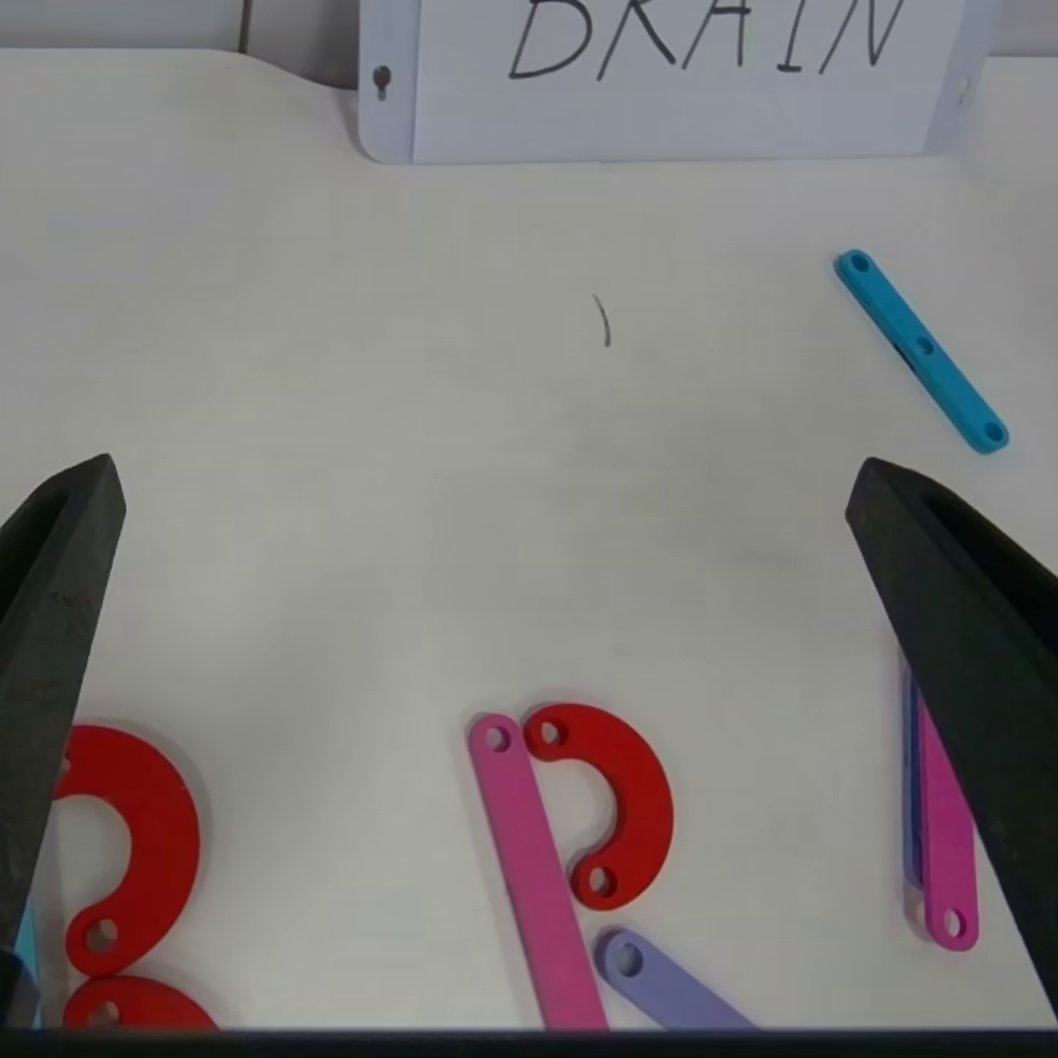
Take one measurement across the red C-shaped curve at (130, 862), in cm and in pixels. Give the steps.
True size ~ 6.4 cm
Edges: (121, 732), (137, 958)
Size in pixels = sqrt((137 - 121)**2 + (958 - 732)**2) = 227 px
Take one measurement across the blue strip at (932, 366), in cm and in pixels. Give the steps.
True size ~ 11.6 cm
Edges: (843, 254), (998, 449)
Size in pixels = sqrt((998 - 843)**2 + (449 - 254)**2) = 249 px
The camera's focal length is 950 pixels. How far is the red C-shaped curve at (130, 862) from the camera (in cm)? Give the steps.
Depth = focal length * true size / size in pixels = 950 * 6.4 / 227 = 26.8 cm
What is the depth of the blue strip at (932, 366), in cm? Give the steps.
Depth = focal length * true size / size in pixels = 950 * 11.6 / 249 = 44.3 cm
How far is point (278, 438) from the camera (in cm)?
35.0
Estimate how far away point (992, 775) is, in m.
0.092
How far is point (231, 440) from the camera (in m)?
0.346
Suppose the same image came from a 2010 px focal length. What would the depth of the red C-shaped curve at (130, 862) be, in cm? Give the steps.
Depth = focal length * true size / size in pixels = 2010 * 6.4 / 227 = 56.7 cm
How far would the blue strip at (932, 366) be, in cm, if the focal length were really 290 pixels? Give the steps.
Depth = focal length * true size / size in pixels = 290 * 11.6 / 249 = 13.5 cm
